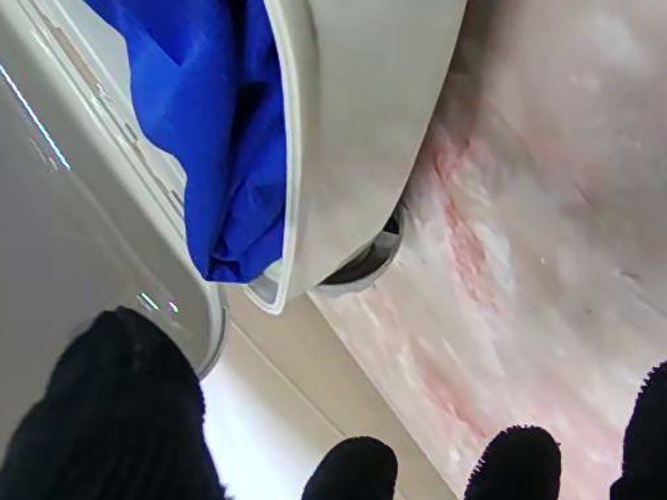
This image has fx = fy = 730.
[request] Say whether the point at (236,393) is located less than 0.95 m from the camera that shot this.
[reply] Yes.
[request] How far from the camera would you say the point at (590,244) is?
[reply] 0.192 m.
